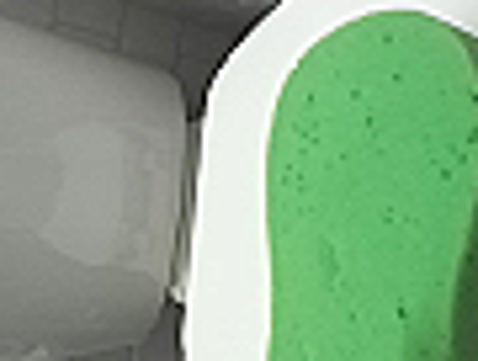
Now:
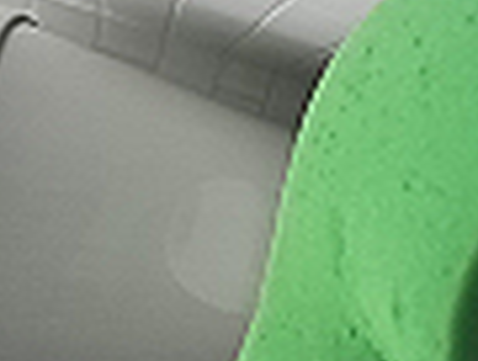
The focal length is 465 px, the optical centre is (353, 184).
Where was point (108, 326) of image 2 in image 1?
out of view
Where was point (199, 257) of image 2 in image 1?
[60, 209]
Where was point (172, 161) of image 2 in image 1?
[8, 105]
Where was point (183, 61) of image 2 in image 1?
out of view
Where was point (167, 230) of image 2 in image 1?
[15, 184]
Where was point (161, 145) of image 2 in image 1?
out of view
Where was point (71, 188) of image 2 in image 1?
out of view
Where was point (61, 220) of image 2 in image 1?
out of view
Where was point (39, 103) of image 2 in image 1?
out of view
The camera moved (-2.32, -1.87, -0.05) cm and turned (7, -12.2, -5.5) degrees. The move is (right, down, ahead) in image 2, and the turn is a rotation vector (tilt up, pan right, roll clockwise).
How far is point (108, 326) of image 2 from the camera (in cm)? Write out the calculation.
Match in image 1: out of view, so can't triangulate
Estimated depth: about 46.9 cm
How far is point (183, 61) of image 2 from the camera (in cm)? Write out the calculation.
Match in image 1: out of view, so can't triangulate
Estimated depth: about 64.7 cm
